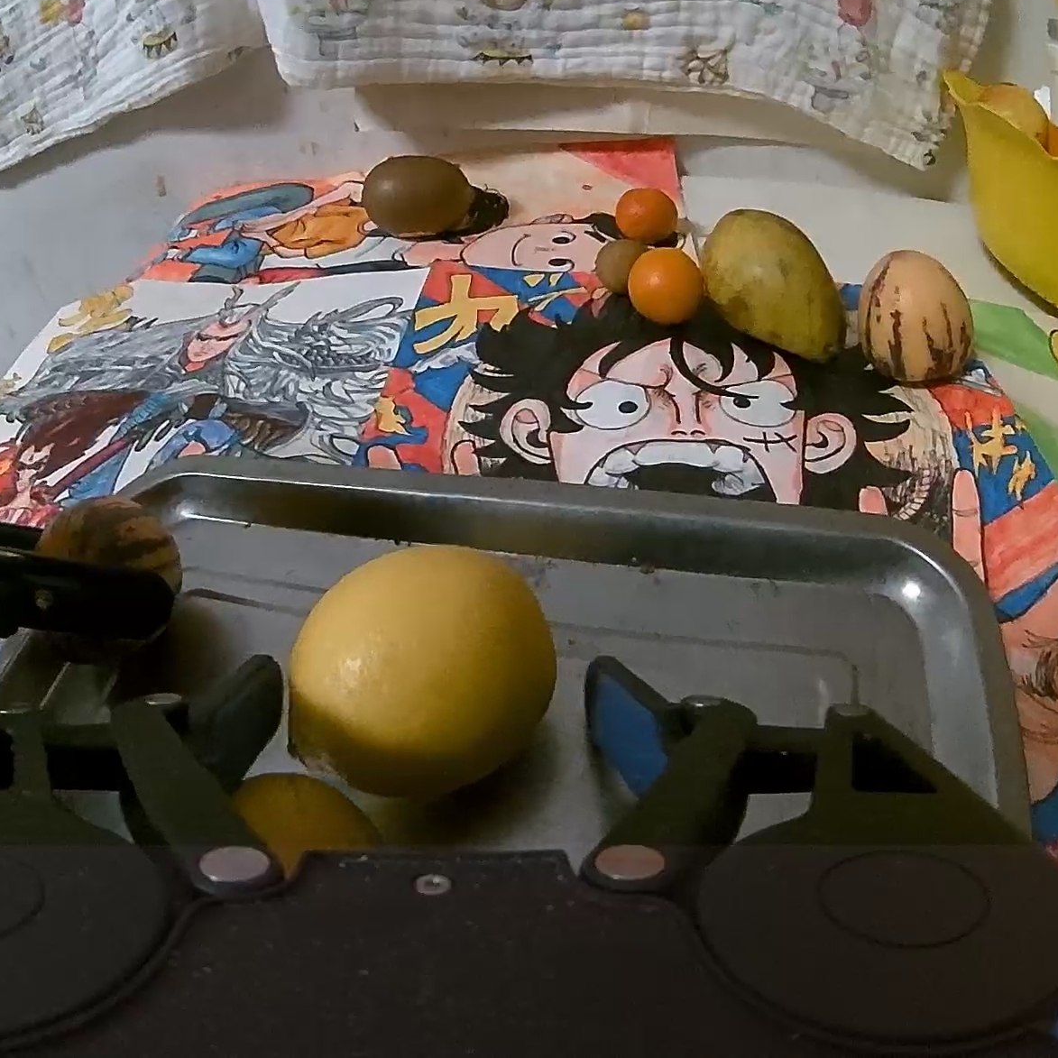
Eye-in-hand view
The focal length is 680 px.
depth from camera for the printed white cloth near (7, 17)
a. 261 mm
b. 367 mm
b
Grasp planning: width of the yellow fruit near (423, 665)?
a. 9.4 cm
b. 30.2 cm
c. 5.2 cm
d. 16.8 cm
c
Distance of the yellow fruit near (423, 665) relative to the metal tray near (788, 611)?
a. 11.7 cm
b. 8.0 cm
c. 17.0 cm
a
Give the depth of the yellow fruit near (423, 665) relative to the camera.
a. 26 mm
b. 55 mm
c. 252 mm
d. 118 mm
d
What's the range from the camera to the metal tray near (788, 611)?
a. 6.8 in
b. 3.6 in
a
